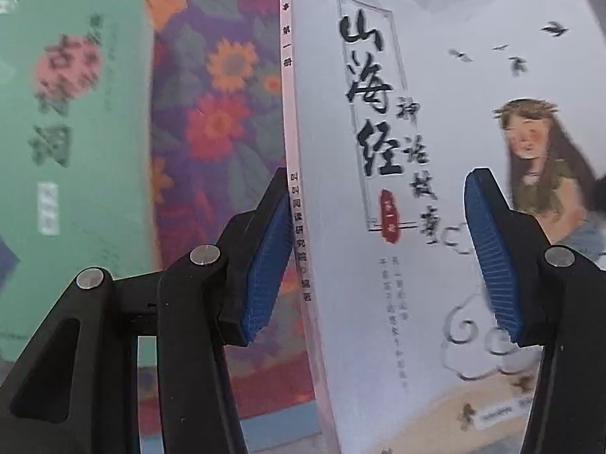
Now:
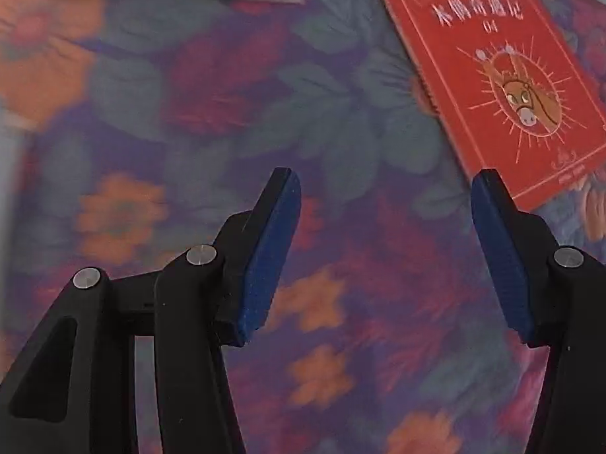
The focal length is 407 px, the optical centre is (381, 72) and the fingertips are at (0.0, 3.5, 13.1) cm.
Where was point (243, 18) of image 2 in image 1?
out of view
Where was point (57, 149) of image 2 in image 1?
[181, 34]
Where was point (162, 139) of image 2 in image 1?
[245, 19]
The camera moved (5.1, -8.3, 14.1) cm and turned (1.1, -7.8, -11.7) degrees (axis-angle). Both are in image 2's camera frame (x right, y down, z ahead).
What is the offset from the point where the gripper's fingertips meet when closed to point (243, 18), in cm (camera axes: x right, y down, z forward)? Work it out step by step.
Same point in image 1: out of view, so can't triangulate
Depth by eye: about 22.6 cm
Right of the camera: about -8.1 cm
Down from the camera: about -3.2 cm
From the fingertips = (right, down, depth) - fingertips = (-8.1, -3.2, 22.6) - (0.0, 3.5, 13.1) = (-8.1, -6.7, 9.5) cm
If I closed now, would that point be between the fingertips? no
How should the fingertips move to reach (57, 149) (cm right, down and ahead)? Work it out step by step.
Same point in image 1: (181, 34)
Lens distortion: too large to triangulate
Depth by eye: about 14.4 cm
Right of the camera: about -15.3 cm
Down from the camera: about 3.6 cm
From the fingertips = (right, down, depth) - fingertips = (-15.3, 3.6, 14.4) - (0.0, 3.5, 13.1) = (-15.3, 0.1, 1.3) cm
If I closed now, would that point be between the fingertips? no
